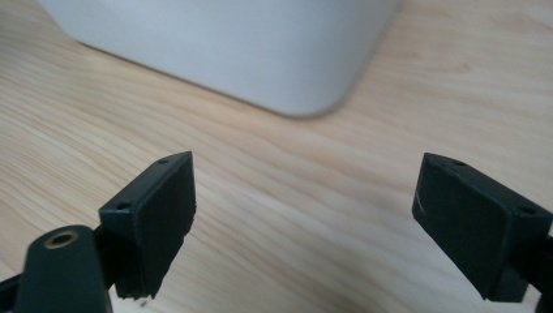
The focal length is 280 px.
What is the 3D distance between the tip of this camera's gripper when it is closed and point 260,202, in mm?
46

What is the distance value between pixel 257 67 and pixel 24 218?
15.7 centimetres

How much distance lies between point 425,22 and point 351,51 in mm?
118

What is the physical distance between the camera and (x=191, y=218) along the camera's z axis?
0.09m

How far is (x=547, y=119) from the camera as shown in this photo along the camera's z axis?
16.1 cm

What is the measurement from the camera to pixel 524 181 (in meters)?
0.14

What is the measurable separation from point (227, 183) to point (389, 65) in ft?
0.45

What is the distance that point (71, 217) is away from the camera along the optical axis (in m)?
0.16

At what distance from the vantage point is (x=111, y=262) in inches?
2.53

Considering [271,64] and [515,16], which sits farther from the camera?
[515,16]

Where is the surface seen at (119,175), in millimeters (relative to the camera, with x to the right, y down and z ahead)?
(-93, 11, 168)

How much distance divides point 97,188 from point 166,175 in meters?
0.12

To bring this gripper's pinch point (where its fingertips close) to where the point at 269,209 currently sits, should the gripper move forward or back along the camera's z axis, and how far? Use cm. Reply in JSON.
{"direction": "forward", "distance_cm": 3.6}

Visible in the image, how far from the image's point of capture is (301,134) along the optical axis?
17.3cm

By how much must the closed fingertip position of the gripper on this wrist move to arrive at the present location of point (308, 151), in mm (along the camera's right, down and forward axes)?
(10, -9, 53)

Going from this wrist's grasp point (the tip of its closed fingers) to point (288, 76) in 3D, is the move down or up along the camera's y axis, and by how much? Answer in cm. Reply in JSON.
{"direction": "up", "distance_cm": 4.7}

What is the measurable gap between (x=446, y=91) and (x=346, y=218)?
0.11 metres

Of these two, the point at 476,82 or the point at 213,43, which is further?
the point at 476,82

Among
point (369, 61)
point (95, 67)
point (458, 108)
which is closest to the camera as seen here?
point (458, 108)

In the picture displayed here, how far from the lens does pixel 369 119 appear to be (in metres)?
0.17

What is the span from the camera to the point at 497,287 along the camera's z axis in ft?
0.21

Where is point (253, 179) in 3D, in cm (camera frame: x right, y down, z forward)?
(-1.3, 1.3, 15.9)

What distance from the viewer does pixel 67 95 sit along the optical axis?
0.21 meters

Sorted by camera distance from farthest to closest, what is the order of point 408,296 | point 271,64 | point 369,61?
point 369,61 → point 271,64 → point 408,296

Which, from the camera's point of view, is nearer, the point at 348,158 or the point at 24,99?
the point at 348,158

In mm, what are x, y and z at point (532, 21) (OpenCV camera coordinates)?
(190, -100, 209)

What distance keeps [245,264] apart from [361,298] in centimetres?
5.4
